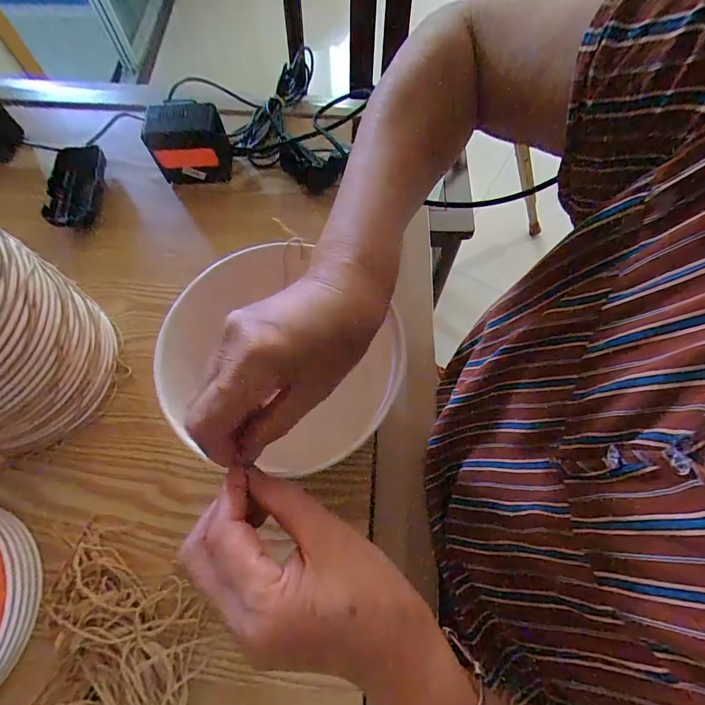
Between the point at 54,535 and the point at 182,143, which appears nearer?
the point at 54,535

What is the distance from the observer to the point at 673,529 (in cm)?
18.8

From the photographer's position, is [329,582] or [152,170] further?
[152,170]

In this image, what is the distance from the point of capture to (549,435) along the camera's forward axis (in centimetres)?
27.6

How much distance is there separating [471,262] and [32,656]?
5.365ft

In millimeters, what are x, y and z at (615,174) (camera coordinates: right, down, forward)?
(159, -108, 242)

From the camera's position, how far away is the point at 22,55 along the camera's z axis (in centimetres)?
106.7

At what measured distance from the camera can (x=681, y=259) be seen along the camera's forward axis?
0.670 feet

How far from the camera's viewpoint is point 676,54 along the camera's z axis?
0.626ft

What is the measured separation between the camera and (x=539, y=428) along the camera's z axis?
0.286m

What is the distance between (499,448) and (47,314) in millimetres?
376

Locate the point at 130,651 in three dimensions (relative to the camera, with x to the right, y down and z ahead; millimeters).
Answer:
(-162, 219, 293)

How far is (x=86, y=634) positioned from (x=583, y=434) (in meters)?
0.376

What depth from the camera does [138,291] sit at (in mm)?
435

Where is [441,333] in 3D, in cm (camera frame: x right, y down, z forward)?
(25.2, -5.3, 112.9)

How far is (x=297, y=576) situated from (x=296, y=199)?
42.2cm

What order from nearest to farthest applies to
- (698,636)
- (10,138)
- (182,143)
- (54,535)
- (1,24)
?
(698,636) < (54,535) < (182,143) < (10,138) < (1,24)

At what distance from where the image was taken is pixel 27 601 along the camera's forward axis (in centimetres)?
31.7

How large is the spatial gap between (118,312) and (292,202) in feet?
0.763

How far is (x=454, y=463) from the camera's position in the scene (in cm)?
35.8

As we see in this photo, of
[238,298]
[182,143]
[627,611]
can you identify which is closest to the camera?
[627,611]

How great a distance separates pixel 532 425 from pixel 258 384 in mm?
207

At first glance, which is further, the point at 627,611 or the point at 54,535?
the point at 54,535
